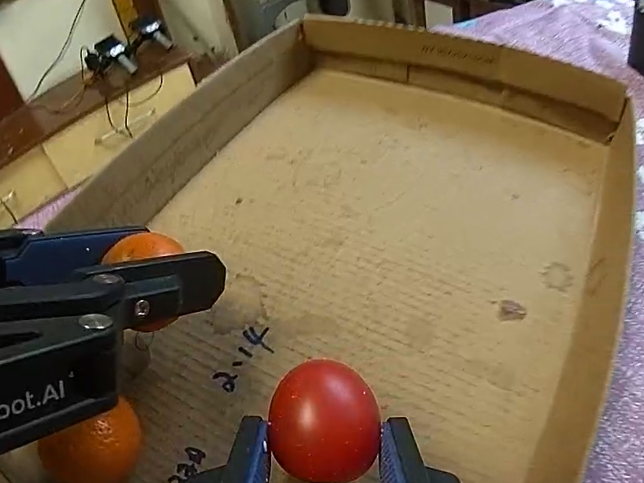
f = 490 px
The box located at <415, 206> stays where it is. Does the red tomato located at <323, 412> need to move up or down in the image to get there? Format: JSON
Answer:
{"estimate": "up"}
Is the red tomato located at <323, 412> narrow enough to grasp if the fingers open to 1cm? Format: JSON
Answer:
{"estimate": false}
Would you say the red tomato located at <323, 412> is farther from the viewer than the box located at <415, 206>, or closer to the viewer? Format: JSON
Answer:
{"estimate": "closer"}
